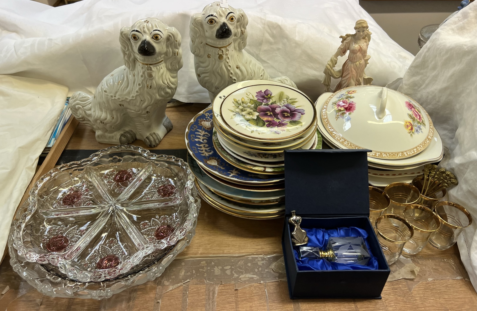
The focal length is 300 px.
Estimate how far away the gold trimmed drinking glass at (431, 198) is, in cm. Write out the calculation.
Endpoints: (412, 180), (443, 198)
Physical span: about 8.6 cm
Span in the image = sqrt((443 - 412)^2 + (198 - 180)^2) = 36 px
Distance from the camera = focal length * physical span / span in the image = 300 * 8.6 / 36 = 71.7 cm
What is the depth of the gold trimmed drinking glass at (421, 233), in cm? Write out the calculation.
Endpoints: (414, 204), (414, 254)
Physical span: about 11.3 cm
Span in the image = 254 - 204 = 50 px
Distance from the camera = focal length * physical span / span in the image = 300 * 11.3 / 50 = 67.8 cm
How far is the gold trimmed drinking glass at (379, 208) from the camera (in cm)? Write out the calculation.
Endpoints: (375, 186), (375, 232)
Physical span: about 11.0 cm
Span in the image = 232 - 186 = 46 px
Distance from the camera = focal length * physical span / span in the image = 300 * 11.0 / 46 = 71.7 cm
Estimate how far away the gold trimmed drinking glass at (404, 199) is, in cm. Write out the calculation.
Endpoints: (403, 182), (403, 218)
Physical span: about 8.7 cm
Span in the image = 218 - 182 = 36 px
Distance from the camera = focal length * physical span / span in the image = 300 * 8.7 / 36 = 72.5 cm
